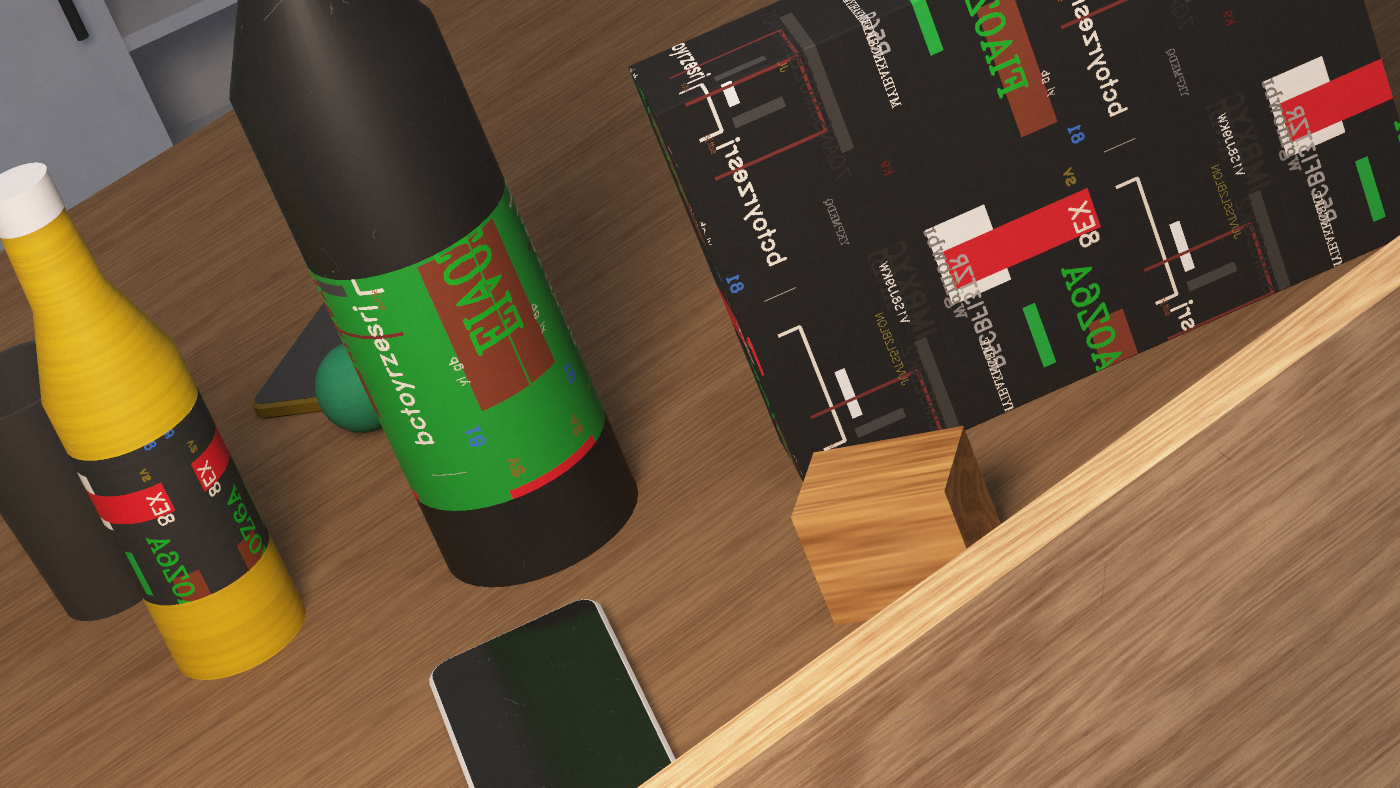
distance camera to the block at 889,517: 4.7 feet
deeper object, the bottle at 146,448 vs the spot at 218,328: the spot at 218,328
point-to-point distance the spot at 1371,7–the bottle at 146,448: 2.0 feet
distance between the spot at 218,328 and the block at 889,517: 1.9 feet
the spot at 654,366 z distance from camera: 5.5 feet
